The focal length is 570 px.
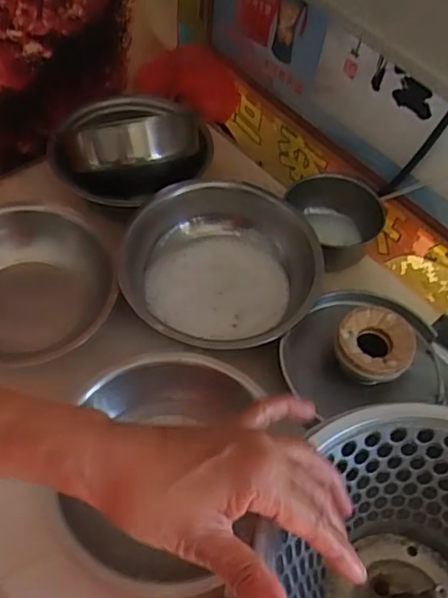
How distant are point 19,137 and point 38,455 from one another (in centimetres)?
93.8

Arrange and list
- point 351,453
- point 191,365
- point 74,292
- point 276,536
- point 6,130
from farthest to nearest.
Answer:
point 6,130
point 74,292
point 191,365
point 351,453
point 276,536

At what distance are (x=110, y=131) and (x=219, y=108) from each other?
407 millimetres

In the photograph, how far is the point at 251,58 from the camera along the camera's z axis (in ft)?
3.830

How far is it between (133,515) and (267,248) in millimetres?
761

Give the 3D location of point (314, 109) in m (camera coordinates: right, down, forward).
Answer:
(0.172, -0.360, 1.113)

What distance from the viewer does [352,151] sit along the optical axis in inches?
42.58

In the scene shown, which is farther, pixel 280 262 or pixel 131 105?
pixel 131 105

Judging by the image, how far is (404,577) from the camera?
42.0cm

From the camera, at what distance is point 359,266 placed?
1087mm

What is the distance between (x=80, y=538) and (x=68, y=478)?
47.1cm

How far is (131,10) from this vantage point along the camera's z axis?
1072 mm

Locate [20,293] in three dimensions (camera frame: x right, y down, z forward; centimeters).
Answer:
(-34.3, -0.9, 94.5)

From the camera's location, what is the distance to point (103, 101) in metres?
1.091

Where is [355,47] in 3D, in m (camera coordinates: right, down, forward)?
(0.213, -0.411, 0.961)

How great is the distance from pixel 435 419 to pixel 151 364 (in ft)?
1.542

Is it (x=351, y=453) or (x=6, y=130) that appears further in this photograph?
(x=6, y=130)

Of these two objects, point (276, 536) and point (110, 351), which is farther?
point (110, 351)

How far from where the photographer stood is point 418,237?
1.044m

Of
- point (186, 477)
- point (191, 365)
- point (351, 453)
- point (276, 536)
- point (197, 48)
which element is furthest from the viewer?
point (197, 48)

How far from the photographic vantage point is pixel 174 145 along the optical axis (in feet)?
3.097

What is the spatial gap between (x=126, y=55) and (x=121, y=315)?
22.73 inches

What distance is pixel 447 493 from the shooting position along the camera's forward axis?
414 mm
